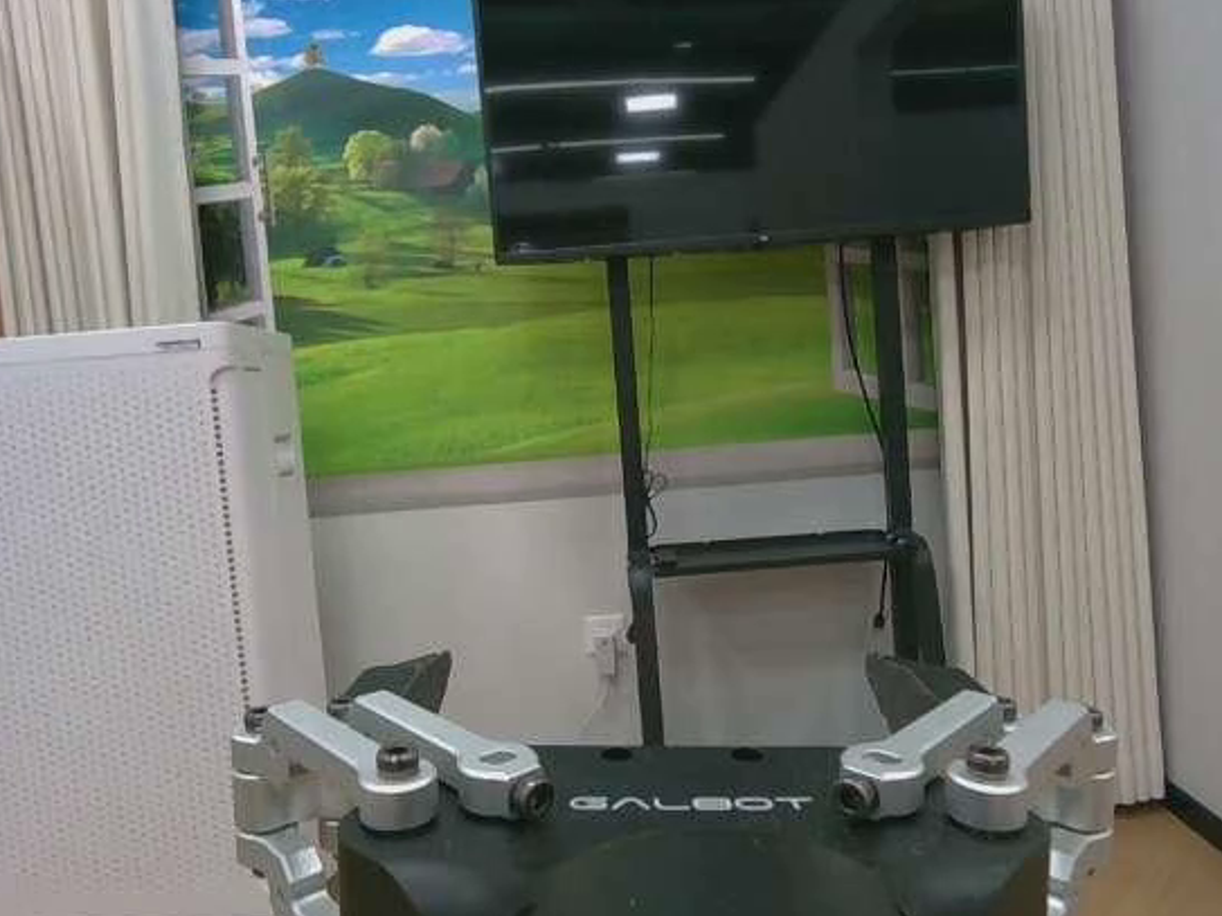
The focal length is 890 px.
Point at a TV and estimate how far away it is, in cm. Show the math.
Location: (746, 86)
Edges: (483, 100), (1022, 64)
Size in pixels = √((1022 − 483)² + (100 − 64)²) = 540 px
Actual size ≈ 95.9 cm
Distance = focal length × actual size / size in pixels = 890 × 95.9 / 540 = 158.1 cm
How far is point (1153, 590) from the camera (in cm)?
172.1
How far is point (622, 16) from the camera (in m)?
1.54
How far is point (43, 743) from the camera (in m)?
1.42
